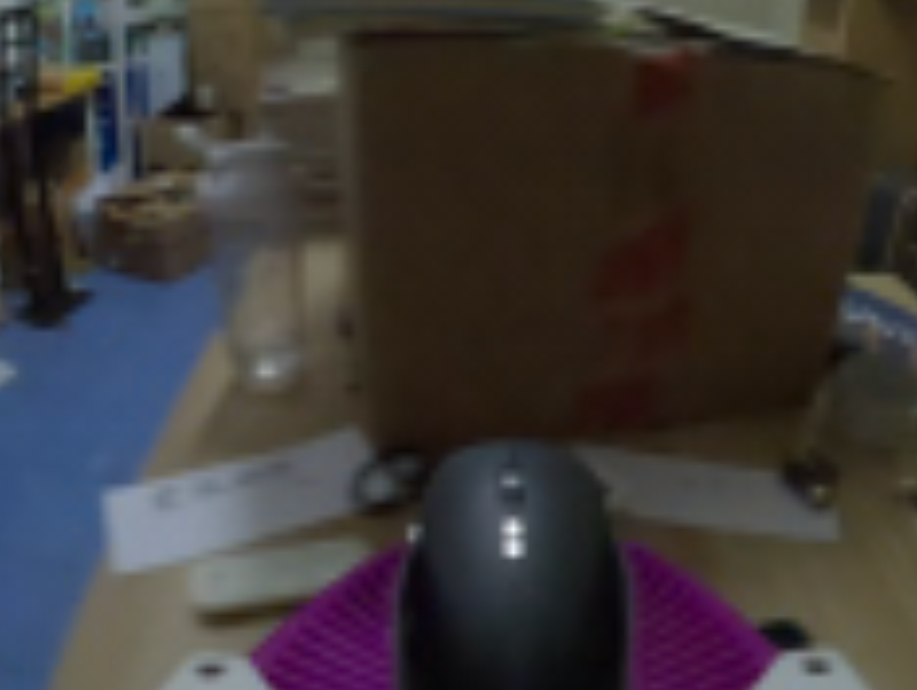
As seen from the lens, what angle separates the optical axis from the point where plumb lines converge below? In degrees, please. 60
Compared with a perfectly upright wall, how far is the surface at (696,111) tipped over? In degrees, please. 1
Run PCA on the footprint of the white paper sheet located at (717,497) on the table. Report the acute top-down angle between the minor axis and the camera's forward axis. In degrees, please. 18
